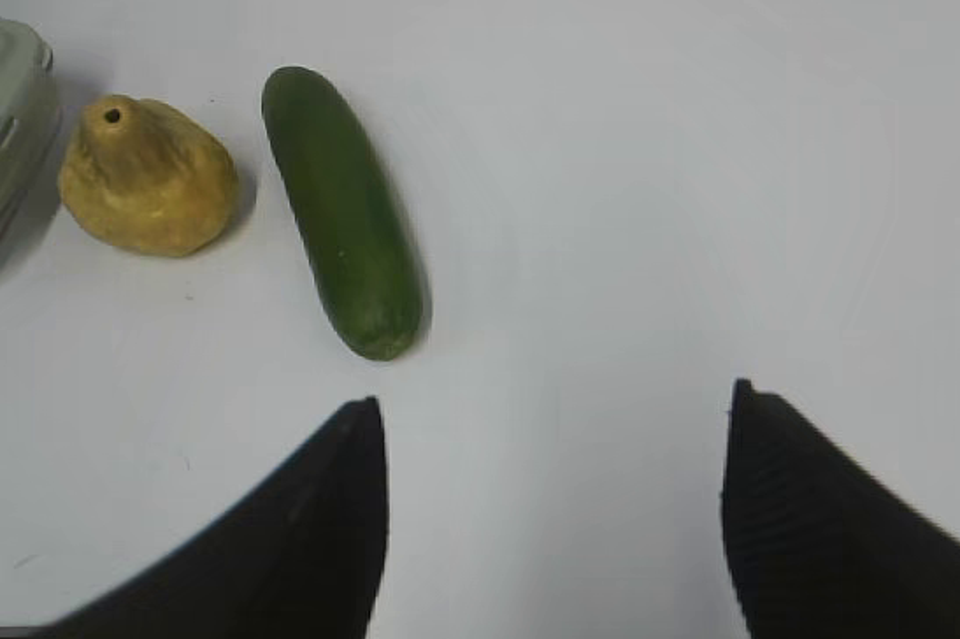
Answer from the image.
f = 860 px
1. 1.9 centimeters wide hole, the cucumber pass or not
No.
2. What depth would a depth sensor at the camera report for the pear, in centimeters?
36 centimeters.
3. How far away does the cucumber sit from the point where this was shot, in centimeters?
37 centimeters.
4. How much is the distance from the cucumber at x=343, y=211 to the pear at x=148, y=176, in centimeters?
8 centimeters.
